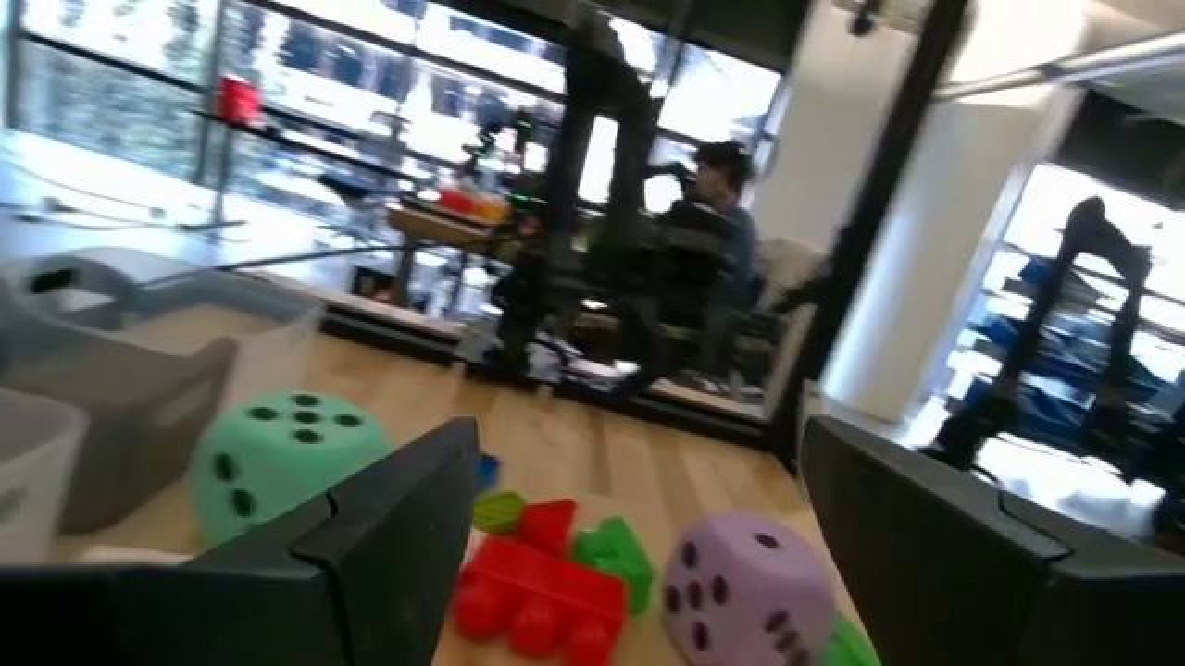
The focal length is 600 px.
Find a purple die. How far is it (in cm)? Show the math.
Position in the image: (747, 581)
Opposite edges: (663, 589), (830, 589)
Apparent span = 830 - 663 = 167 px
Real span: about 10.2 cm
Distance = focal length * real span / apparent span = 600 * 10.2 / 167 = 36.6 cm
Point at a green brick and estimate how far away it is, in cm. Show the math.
Position in the image: (606, 548)
Opposite edges: (589, 529), (650, 586)
Apparent span = sqrt((650 - 589)^2 + (586 - 529)^2) = 83 px
Real span: about 5.8 cm
Distance = focal length * real span / apparent span = 600 * 5.8 / 83 = 41.9 cm
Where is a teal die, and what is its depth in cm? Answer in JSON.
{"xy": [289, 443], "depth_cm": 32.5}
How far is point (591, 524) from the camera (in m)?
0.486
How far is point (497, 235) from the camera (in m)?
1.926
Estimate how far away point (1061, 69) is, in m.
3.441
